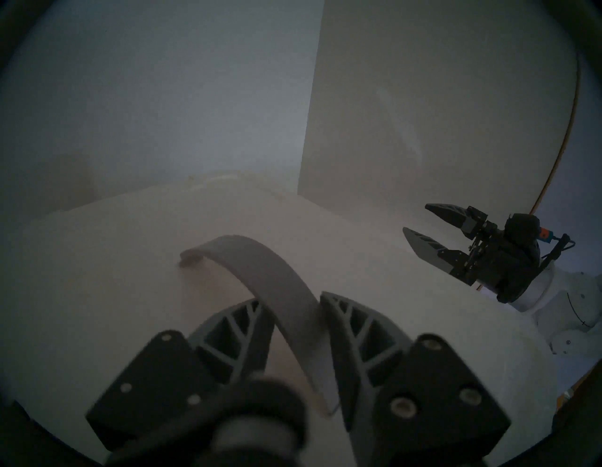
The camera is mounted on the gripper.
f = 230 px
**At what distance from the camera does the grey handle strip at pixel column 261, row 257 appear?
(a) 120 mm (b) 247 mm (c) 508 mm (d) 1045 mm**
a

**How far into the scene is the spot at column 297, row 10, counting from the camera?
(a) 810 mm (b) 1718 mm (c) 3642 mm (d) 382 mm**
d

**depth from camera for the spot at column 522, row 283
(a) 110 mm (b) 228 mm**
b

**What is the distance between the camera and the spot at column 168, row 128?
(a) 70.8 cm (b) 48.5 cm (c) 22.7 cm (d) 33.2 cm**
d

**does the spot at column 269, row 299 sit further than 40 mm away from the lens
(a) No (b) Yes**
b

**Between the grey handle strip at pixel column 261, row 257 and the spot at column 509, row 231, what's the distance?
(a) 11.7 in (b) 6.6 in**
a

